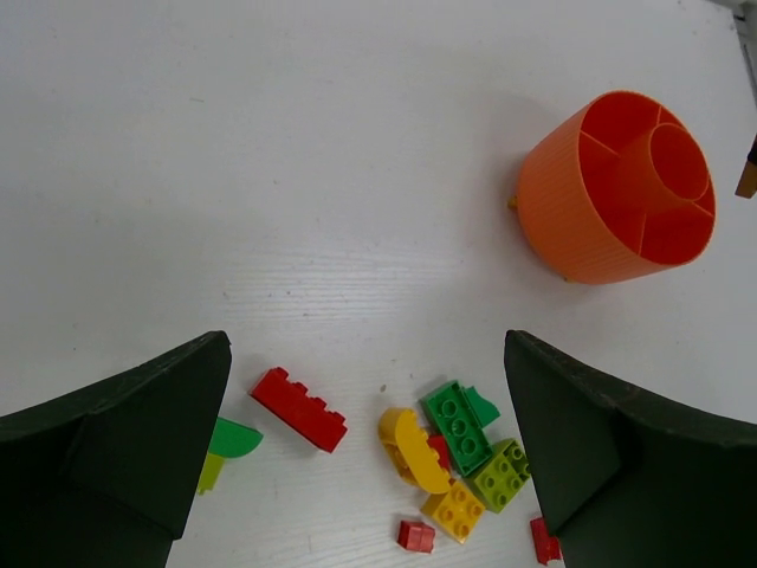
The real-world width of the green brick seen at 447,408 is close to 2.8 centimeters.
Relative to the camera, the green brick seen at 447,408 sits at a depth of 35.1 centimeters.
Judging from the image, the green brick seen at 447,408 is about 6.5 centimeters long.
